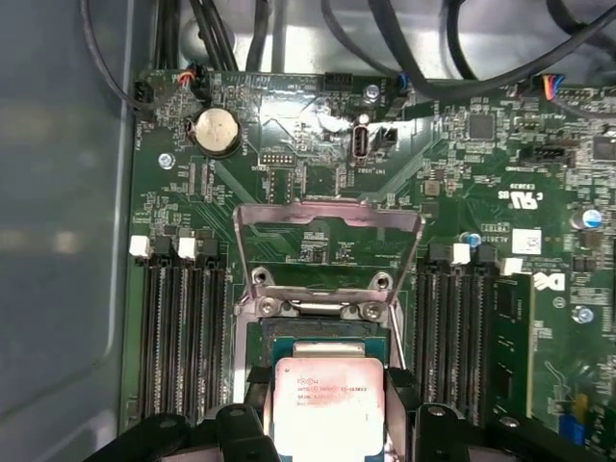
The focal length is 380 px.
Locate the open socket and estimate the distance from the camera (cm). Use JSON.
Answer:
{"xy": [319, 332], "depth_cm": 15.7}

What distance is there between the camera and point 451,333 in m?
0.174

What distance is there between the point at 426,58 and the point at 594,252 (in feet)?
0.408

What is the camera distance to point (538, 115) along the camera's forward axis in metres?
0.179

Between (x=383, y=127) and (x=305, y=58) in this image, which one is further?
(x=305, y=58)

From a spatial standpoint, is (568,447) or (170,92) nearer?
(568,447)

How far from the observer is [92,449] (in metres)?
0.164

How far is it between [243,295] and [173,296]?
0.106ft

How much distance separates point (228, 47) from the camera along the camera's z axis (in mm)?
193

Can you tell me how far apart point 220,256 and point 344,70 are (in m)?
0.112

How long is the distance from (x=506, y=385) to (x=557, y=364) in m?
0.040

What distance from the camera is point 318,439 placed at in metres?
0.148

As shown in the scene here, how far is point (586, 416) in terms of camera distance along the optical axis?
162 millimetres

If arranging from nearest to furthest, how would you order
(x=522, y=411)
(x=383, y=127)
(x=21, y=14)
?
1. (x=21, y=14)
2. (x=522, y=411)
3. (x=383, y=127)

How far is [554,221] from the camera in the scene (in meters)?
0.177

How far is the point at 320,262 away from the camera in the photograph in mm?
178

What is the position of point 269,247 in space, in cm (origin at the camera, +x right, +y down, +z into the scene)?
(-1.7, 0.5, 17.8)

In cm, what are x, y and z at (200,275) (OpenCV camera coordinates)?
(-4.8, 1.8, 17.5)

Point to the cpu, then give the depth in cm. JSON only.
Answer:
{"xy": [326, 397], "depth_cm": 14.8}
